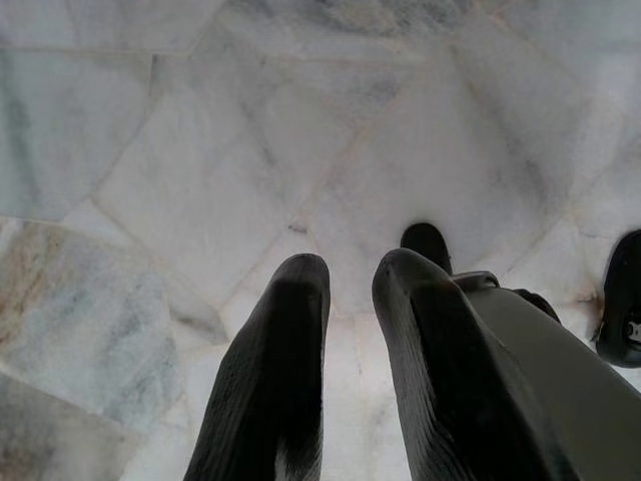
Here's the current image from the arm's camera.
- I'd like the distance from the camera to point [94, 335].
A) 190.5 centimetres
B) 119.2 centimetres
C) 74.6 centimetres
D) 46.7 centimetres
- C) 74.6 centimetres
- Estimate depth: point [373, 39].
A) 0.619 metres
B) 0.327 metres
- A) 0.619 metres
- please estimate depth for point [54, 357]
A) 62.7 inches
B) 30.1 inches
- B) 30.1 inches
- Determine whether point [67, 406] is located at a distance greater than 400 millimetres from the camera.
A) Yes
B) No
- A) Yes
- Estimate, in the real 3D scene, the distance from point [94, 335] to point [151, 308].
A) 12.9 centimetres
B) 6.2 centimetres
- A) 12.9 centimetres
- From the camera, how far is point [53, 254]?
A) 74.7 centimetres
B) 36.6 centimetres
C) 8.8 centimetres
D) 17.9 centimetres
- A) 74.7 centimetres
